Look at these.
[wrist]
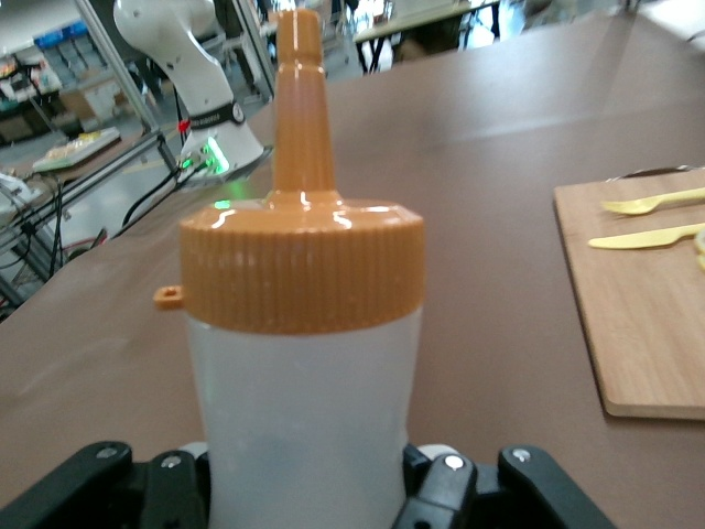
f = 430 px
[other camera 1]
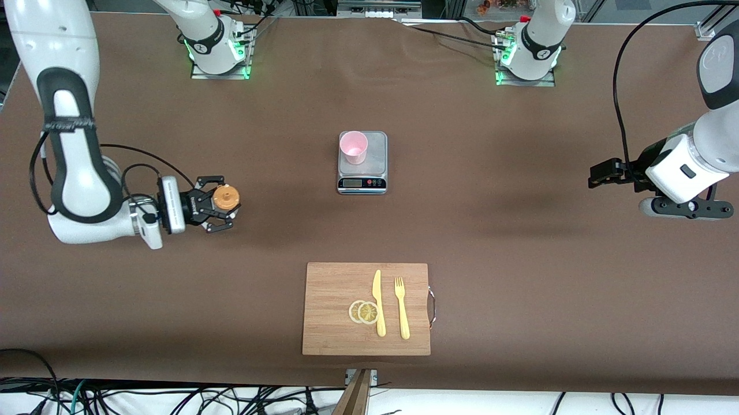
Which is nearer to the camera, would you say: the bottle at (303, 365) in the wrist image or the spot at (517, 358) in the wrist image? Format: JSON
{"value": "bottle at (303, 365) in the wrist image"}
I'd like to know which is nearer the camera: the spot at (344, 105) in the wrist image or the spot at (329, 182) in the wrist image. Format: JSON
{"value": "spot at (329, 182) in the wrist image"}
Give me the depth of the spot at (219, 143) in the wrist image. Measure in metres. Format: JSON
{"value_m": 0.987}
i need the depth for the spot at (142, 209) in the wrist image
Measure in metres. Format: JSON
{"value_m": 0.990}
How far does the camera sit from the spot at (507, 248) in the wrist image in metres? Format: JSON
{"value_m": 0.507}
